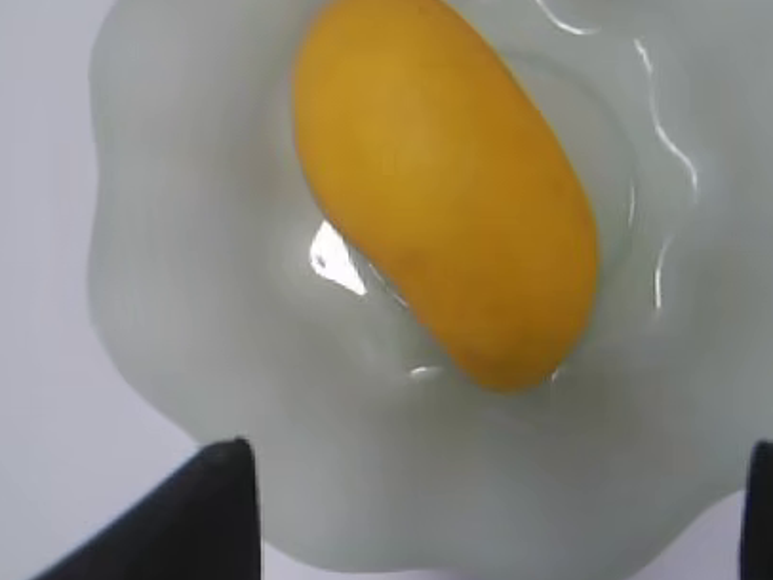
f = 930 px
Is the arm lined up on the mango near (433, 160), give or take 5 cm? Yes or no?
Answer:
yes
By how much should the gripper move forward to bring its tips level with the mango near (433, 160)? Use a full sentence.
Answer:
Along the gripper's pointing direction, the mango near (433, 160) lies ahead of the fingertips by 13.0 cm.
